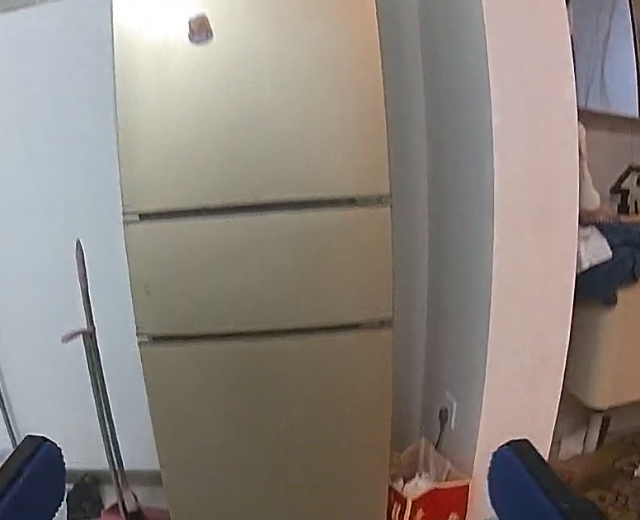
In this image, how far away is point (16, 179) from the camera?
137.2 cm

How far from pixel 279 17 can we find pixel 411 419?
51.95 inches

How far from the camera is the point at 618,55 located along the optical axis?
153.3 cm

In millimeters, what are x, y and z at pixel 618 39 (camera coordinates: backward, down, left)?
(-1517, -826, -1122)

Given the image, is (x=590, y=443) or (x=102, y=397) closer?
(x=102, y=397)

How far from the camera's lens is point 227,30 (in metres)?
0.897

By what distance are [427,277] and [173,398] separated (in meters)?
0.889

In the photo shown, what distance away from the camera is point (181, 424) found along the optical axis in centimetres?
102.0

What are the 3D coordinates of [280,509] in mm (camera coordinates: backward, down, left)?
(-1079, 581, 83)

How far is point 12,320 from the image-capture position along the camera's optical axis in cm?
144.3

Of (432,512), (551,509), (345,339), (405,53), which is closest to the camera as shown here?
(551,509)

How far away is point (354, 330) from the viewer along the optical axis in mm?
1022

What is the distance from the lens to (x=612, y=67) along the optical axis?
1547 mm

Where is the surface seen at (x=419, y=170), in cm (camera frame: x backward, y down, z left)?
(-152.8, -27.7, -30.8)

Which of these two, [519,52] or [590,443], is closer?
[519,52]

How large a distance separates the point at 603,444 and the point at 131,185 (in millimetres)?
1898

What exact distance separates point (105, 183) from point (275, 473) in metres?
0.962

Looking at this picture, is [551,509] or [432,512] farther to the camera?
[432,512]

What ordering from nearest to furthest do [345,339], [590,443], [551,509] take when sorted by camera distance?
[551,509], [345,339], [590,443]

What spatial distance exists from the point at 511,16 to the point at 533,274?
0.607m

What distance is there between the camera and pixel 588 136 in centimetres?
151.7

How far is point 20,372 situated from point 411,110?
5.065 ft

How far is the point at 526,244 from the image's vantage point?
1.118 meters
